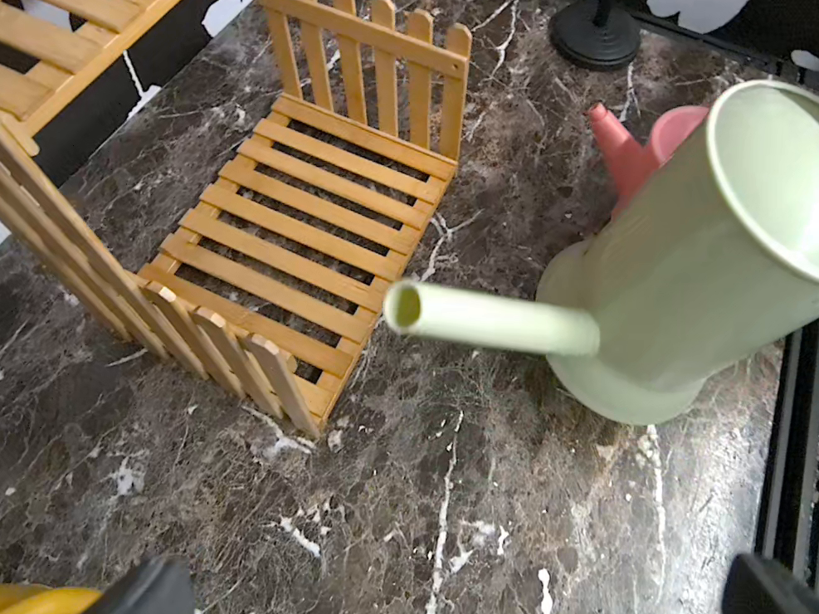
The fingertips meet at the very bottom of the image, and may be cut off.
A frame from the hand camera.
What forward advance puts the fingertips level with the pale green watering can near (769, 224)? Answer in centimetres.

16.3 cm

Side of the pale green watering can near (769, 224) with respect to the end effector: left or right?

right

